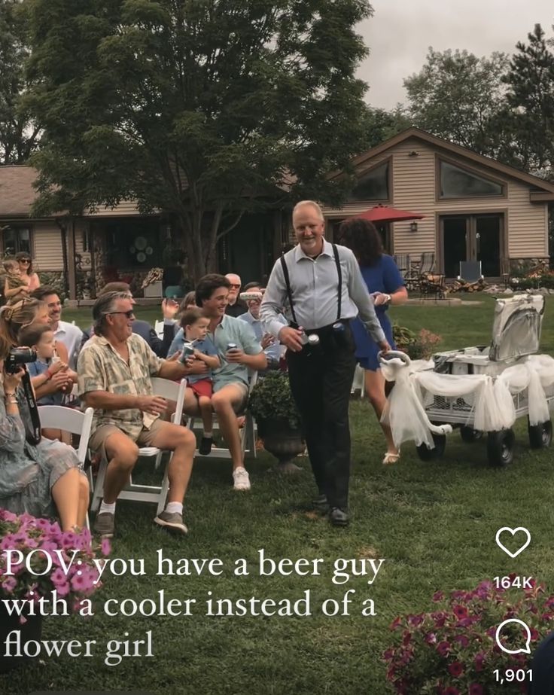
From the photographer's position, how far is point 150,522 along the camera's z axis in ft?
16.1

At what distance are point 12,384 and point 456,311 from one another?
1535cm

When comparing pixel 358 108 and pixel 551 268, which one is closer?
pixel 358 108

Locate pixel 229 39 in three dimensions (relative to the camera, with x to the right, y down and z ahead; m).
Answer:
(-1.15, -7.52, 20.28)

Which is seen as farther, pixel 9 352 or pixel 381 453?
pixel 381 453

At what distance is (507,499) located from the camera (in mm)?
5219

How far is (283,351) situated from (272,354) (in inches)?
4.5

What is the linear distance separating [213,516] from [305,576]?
1045mm

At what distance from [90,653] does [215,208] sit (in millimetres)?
20260

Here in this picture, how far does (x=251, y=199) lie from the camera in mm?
21281

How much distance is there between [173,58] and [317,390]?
56.9 ft

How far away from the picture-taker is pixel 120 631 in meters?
3.50

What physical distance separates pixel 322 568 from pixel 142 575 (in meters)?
0.89

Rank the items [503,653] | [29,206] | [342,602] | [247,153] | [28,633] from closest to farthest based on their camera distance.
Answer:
[503,653], [28,633], [342,602], [247,153], [29,206]

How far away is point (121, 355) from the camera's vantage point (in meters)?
5.08

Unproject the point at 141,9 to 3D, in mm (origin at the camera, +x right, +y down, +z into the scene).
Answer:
(-3036, -7593, 18656)

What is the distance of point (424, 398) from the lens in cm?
617

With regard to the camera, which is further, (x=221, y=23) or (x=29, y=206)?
(x=29, y=206)

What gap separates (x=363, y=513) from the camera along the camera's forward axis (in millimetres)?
5008

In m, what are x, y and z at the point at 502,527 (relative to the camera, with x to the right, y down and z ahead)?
(1.27, 1.02, 4.70)

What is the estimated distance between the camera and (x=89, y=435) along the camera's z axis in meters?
4.76

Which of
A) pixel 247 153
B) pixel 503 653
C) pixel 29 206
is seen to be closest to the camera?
pixel 503 653

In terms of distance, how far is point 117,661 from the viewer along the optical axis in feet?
10.6
